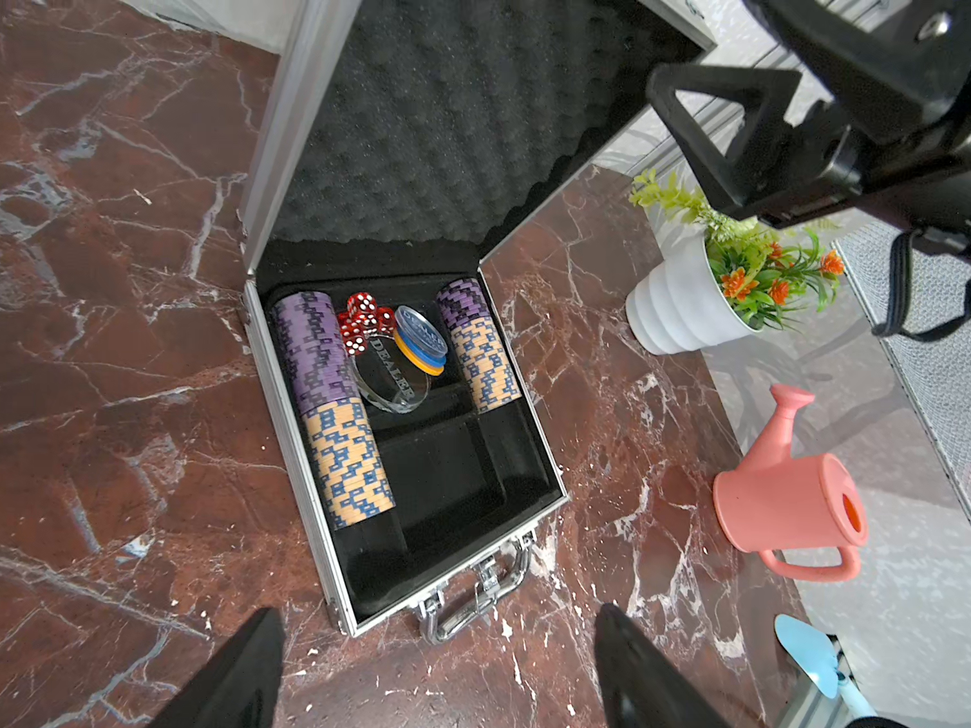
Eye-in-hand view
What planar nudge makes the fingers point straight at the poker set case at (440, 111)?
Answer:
0.3 centimetres right and 10.5 centimetres up should do it.
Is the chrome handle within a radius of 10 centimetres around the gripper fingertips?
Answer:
No.
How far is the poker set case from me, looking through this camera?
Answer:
Looks like 22.4 centimetres.
